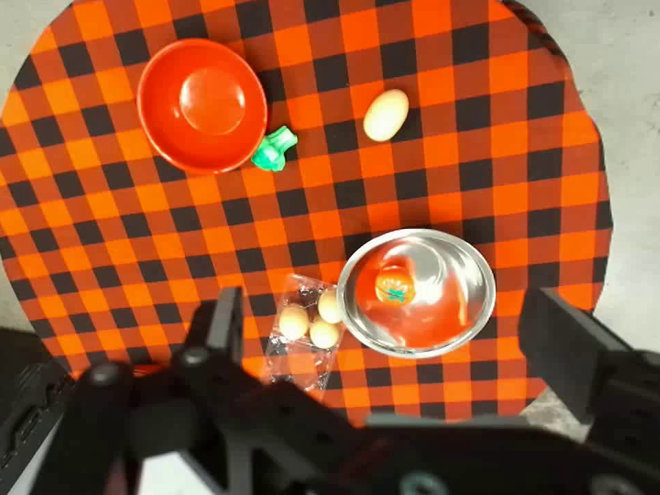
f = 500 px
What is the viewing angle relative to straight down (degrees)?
about 28°
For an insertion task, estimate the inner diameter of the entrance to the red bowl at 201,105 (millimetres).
about 147 millimetres
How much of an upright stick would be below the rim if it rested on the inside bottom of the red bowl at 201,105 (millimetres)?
about 52 millimetres
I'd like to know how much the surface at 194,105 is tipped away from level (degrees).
about 3°
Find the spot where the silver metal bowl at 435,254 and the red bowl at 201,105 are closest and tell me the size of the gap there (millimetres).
about 185 millimetres
